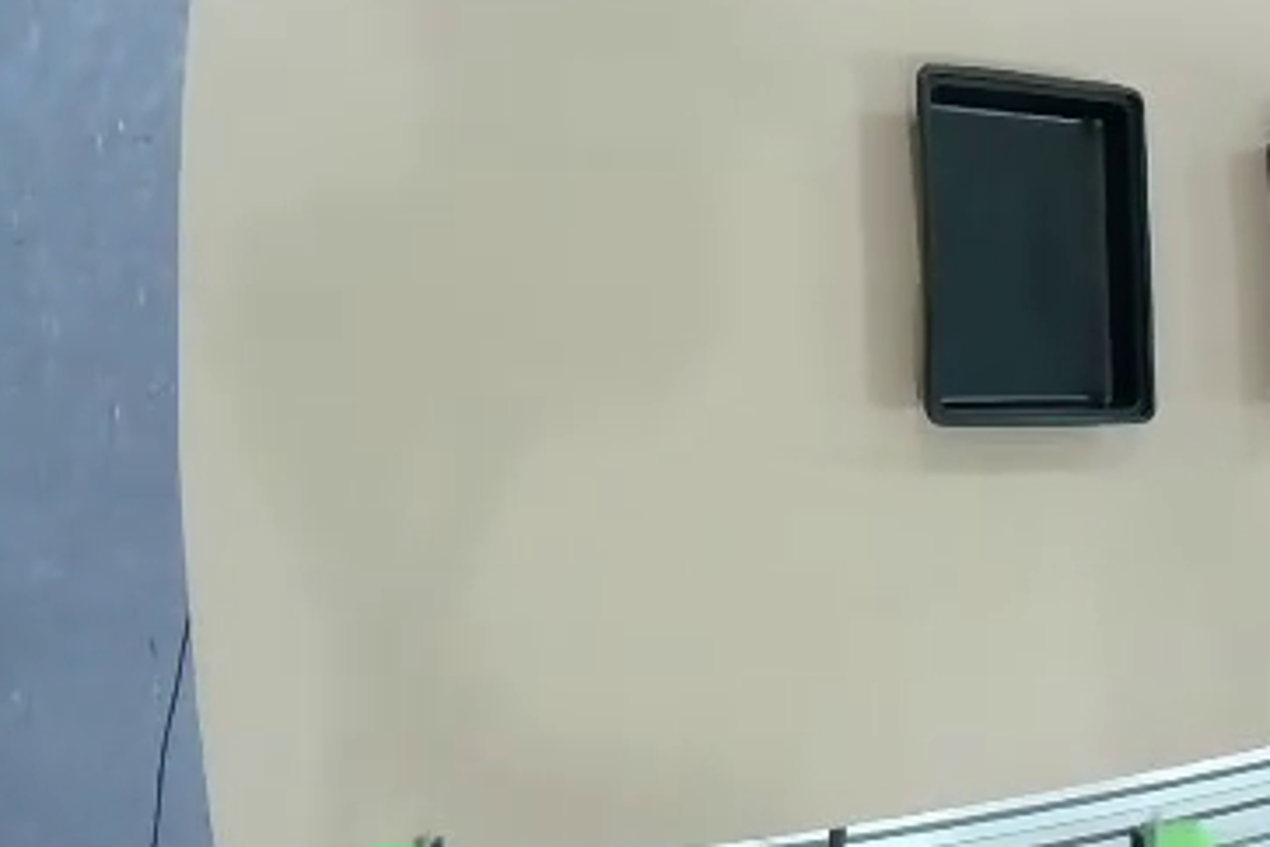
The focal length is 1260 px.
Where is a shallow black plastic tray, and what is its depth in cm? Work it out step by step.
Location: (1026, 162)
Edge pixels: (1032, 80), (1038, 423)
Size in pixels = sqrt((1038 - 1032)**2 + (423 - 80)**2) = 343 px
Real size ~ 18.8 cm
Depth = focal length * real size / size in pixels = 1260 * 18.8 / 343 = 69.1 cm
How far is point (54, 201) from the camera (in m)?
1.264
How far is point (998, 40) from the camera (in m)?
0.677
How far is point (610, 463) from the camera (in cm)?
61.0
